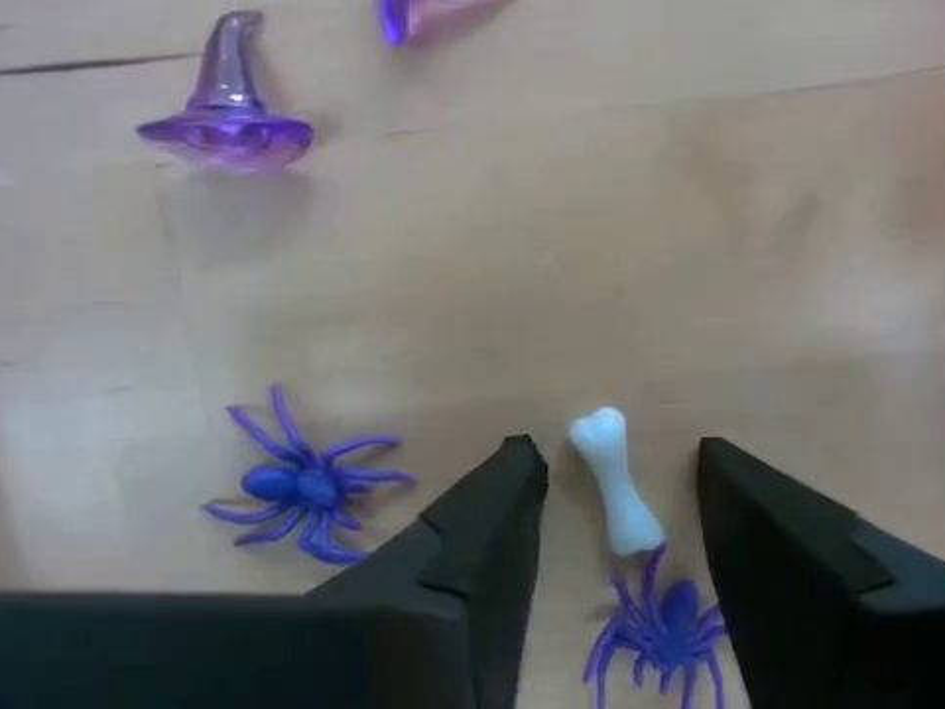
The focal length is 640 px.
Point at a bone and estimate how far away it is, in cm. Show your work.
Location: (615, 479)
Edge pixels: (592, 413), (640, 554)
Size in pixels = sqrt((640 - 592)^2 + (554 - 413)^2) = 149 px
Actual size ≈ 2.3 cm
Depth = focal length * actual size / size in pixels = 640 * 2.3 / 149 = 9.9 cm
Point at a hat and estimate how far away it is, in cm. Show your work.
Location: (227, 107)
Edge pixels: (199, 74), (305, 153)
Size in pixels = sqrt((305 - 199)^2 + (153 - 74)^2) = 132 px
Actual size ≈ 1.7 cm
Depth = focal length * actual size / size in pixels = 640 * 1.7 / 132 = 8.2 cm
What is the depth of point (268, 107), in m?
0.086
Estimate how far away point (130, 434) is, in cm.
9.3
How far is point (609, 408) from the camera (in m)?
0.096
